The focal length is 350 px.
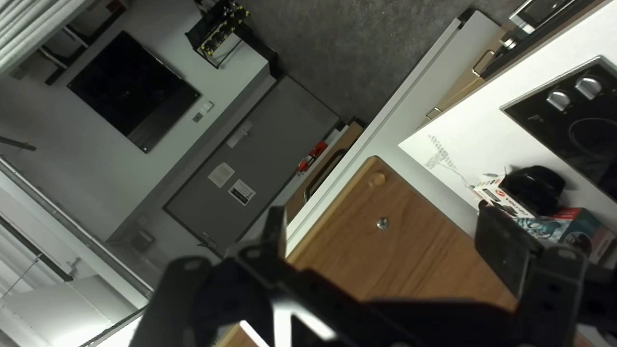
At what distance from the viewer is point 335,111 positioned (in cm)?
434.4

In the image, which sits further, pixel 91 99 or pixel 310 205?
pixel 91 99

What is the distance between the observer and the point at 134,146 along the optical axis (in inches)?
144.28

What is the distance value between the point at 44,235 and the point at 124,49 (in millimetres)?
2100

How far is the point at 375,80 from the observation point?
3.194 metres

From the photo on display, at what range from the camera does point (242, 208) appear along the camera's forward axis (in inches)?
156.06

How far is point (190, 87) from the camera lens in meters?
3.802

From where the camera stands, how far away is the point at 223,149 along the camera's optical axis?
4054mm

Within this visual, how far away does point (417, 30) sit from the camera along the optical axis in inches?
91.45

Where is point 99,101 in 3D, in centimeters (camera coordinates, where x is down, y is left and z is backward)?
(-75.9, 220.4, -370.3)

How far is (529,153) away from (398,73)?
198.7cm

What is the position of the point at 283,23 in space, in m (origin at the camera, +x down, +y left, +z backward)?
(-1.490, 0.259, -3.508)

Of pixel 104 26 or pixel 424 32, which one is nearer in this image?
pixel 424 32

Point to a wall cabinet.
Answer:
(385, 251)

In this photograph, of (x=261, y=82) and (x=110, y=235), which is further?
(x=261, y=82)

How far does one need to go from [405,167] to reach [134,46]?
347.4 centimetres

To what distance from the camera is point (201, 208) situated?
12.921ft

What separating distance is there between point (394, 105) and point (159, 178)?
2747 mm
